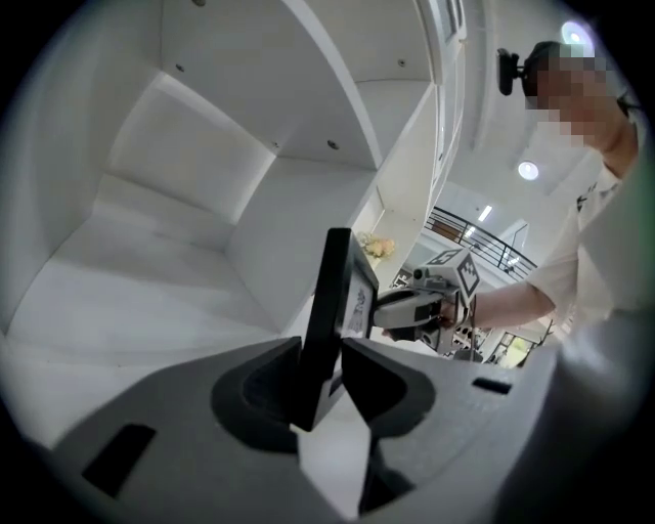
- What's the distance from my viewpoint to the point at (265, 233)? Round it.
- The camera is 0.23 metres from the point at (265, 233).
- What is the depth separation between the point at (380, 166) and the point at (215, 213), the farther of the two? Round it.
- I'd say 0.11 metres.
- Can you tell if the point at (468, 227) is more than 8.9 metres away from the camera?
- no
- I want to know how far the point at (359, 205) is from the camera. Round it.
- 0.16 metres from the camera.
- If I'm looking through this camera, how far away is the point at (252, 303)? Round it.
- Depth: 0.20 metres.
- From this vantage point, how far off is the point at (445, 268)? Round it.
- It's roughly 0.19 metres from the lens.
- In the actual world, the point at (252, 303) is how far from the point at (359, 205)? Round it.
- 0.19 metres
